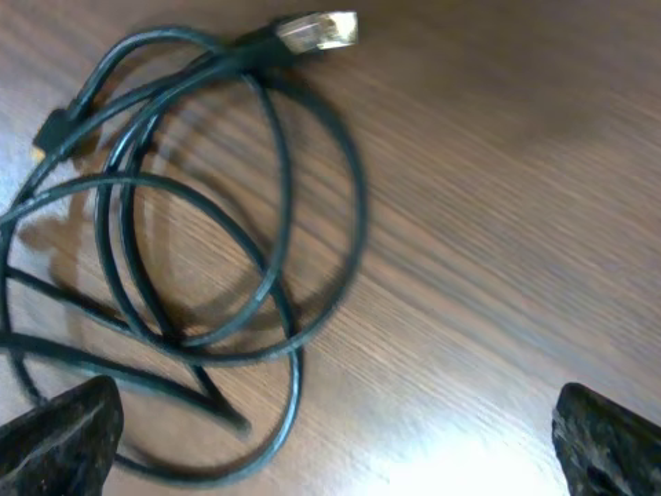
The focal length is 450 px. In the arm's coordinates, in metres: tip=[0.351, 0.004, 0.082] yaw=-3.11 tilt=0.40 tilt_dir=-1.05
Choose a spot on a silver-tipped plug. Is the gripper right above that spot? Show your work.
Silver-tipped plug: at (325, 29)
Spot straight below the gripper: (387, 313)
Error right in the image ≈ -0.024 m
Error up in the image ≈ 0.113 m
Image right, in the arm's axes = (cos(yaw), sin(yaw)) = (cos(-3.11), sin(-3.11)) = (-1.000, -0.032)
Image up, in the arm's axes = (-sin(yaw), cos(yaw)) = (0.032, -1.000)
Move = error right * image right + error up * image up = -0.024 * (-1.000, -0.032) + 0.113 * (0.032, -1.000) = (0.028, -0.112) m
Target = tip + move = (0.351, 0.004) + (0.028, -0.112) = (0.379, -0.108) m
Distance to move = sqrt(0.028^2 + (-0.112)^2) = 0.115 m
Lined up (within 0.02 m)? 0.115 >= 0.02, so no
